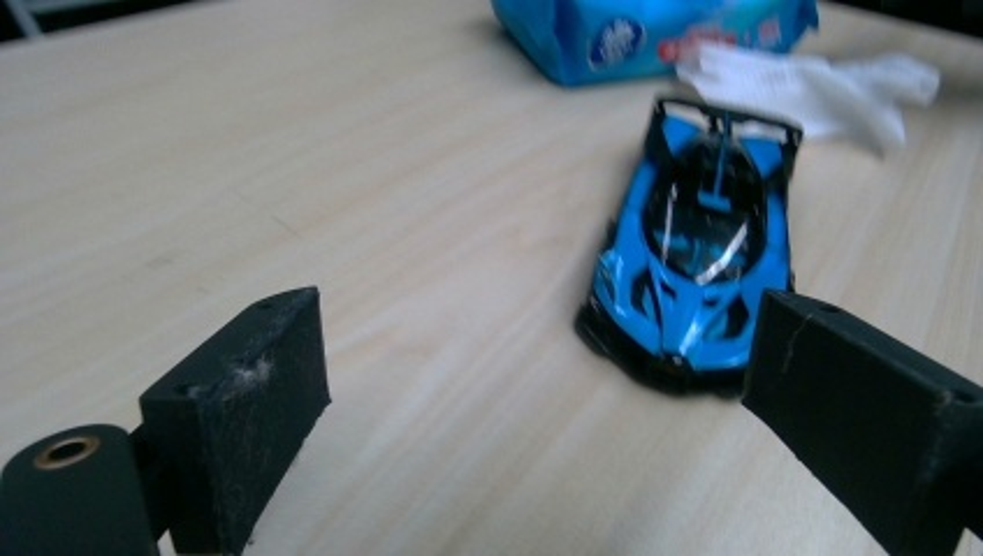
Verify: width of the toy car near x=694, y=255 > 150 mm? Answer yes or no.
no
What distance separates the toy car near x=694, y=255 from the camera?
177 mm
